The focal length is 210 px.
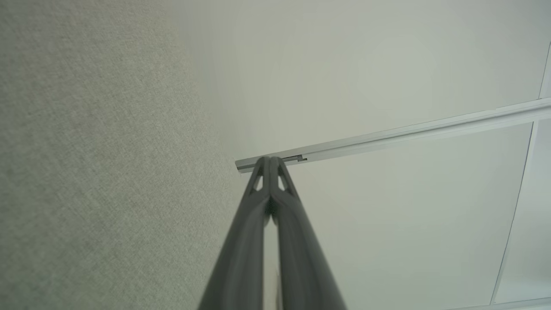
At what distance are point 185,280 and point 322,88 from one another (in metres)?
0.597

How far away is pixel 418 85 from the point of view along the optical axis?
629 mm

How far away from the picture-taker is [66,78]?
0.490 ft

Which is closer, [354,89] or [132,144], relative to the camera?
[132,144]

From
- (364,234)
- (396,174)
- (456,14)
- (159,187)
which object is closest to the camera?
(159,187)

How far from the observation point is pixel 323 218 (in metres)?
0.868

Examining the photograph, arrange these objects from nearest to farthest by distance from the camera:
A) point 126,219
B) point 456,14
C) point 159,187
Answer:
point 126,219 → point 159,187 → point 456,14

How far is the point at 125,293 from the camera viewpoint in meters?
0.159

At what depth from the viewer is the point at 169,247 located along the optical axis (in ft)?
0.697

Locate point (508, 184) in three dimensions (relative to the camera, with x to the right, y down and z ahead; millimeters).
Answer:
(813, 132, 695)

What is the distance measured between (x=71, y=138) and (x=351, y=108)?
0.669 metres

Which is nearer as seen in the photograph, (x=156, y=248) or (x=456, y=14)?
(x=156, y=248)

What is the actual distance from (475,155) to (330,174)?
19.48 inches

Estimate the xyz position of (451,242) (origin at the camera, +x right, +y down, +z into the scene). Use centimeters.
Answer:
(69.8, 37.9, 80.5)

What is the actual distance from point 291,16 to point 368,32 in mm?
221

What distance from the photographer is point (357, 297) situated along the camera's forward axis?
0.966m

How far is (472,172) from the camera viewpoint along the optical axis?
2.369 ft

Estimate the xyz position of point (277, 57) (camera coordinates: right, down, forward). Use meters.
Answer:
(0.006, -0.270, 0.634)

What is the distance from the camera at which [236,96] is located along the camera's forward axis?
2.272 feet

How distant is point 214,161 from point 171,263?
0.166 metres

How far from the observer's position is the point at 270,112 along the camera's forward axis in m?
0.703

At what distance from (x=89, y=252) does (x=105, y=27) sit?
7.77 inches
